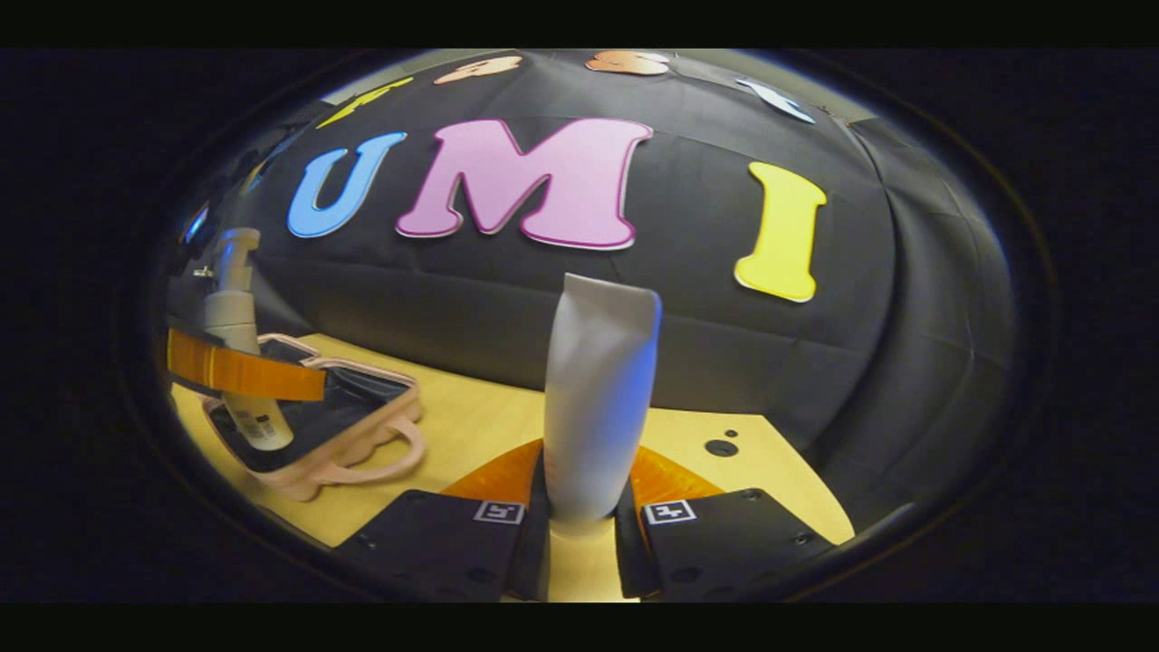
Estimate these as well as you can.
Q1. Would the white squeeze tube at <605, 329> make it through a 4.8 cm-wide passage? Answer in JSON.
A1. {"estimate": true}

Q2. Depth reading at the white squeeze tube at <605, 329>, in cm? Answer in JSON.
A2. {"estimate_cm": 6.8}

